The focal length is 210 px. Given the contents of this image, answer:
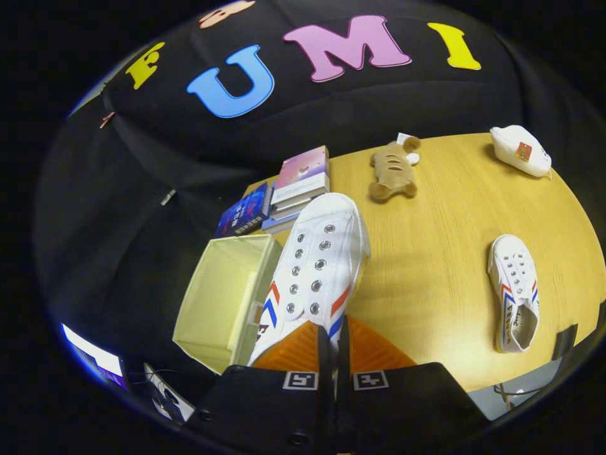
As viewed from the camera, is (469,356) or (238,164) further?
(238,164)

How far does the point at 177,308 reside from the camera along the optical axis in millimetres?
861

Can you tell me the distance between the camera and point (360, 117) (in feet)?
2.04

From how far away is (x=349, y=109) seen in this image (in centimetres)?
60.3

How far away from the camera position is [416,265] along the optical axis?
1.118ft

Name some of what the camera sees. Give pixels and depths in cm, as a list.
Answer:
- plush toy [394,169]: 46.6 cm

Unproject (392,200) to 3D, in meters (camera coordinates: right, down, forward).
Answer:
(0.223, -0.080, 0.482)

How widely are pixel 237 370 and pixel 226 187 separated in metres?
1.09

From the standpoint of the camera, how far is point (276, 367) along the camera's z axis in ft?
0.25

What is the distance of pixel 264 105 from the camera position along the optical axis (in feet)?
2.09

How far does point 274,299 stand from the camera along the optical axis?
0.15 m

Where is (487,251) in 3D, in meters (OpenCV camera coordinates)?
(0.336, 0.048, 0.270)

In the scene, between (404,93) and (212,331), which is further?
(404,93)

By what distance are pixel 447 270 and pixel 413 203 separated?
0.21 metres

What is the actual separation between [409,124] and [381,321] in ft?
2.38

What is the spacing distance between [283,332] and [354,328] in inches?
1.93

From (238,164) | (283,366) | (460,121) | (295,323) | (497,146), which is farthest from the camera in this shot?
(238,164)

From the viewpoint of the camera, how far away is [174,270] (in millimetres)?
925
